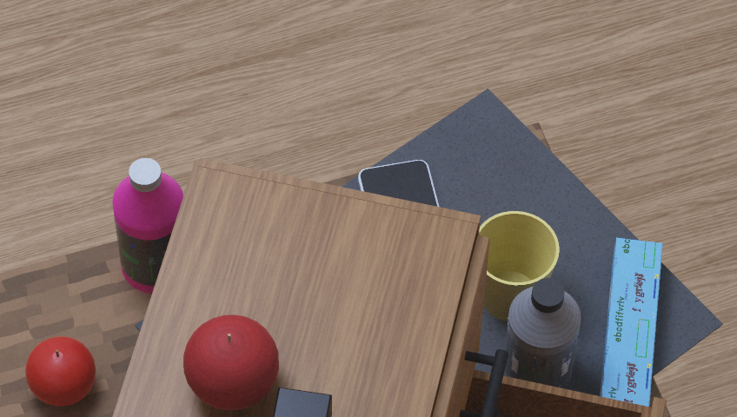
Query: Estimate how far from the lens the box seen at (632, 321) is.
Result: 2.49 m
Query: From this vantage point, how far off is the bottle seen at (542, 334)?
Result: 2.39 m
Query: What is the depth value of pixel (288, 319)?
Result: 2.14 m
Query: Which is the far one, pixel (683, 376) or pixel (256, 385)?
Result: pixel (683, 376)
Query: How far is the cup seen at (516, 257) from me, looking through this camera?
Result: 2.53 m
